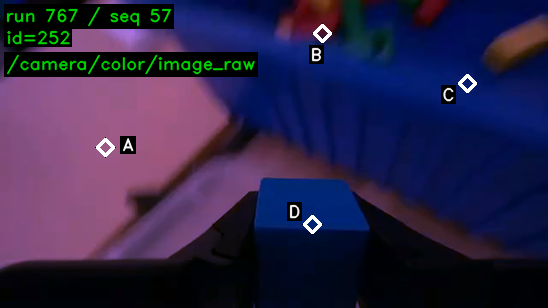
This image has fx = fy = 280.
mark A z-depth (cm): 51.3
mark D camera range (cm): 7.5
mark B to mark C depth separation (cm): 6.3
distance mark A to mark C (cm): 59.3
